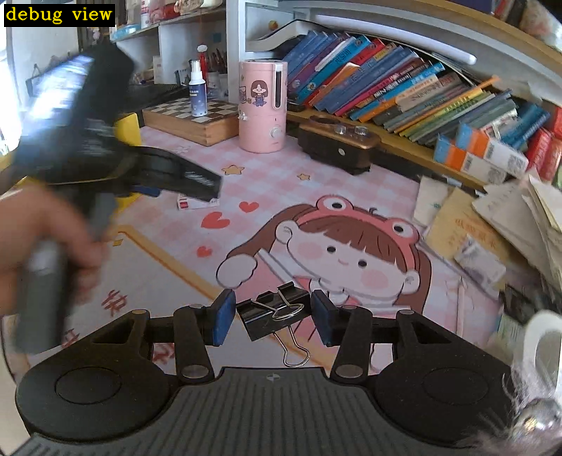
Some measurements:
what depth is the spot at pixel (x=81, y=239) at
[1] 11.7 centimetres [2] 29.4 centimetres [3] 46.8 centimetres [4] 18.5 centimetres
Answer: 1
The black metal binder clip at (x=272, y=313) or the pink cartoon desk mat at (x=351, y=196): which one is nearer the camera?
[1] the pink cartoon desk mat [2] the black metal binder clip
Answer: 2
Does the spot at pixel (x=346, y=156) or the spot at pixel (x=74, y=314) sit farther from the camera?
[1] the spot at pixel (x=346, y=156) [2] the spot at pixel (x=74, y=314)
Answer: 1
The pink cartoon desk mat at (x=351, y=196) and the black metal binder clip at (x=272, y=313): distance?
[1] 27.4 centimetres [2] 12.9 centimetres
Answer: 1
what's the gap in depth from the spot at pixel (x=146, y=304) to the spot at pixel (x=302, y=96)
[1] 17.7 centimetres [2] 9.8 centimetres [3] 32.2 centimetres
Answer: 3
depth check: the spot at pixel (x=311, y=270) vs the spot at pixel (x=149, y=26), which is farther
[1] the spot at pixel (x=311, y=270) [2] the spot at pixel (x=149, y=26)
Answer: 2
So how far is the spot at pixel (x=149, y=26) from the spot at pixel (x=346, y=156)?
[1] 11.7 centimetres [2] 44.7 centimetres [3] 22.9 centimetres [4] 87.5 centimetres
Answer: 4
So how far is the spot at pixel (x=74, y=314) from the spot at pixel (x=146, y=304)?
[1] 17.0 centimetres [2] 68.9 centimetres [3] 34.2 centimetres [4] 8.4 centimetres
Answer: 4
